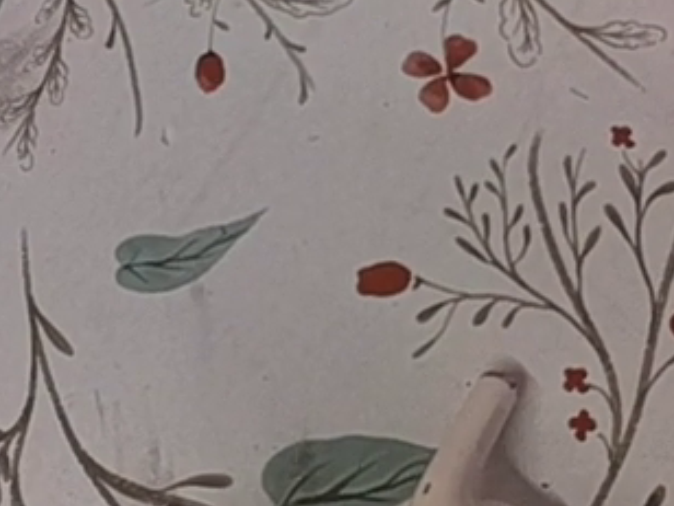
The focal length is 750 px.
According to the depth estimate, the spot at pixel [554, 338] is 4 inches from the camera.
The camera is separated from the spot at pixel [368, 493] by 4 inches.
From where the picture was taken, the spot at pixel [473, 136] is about 5 inches away.
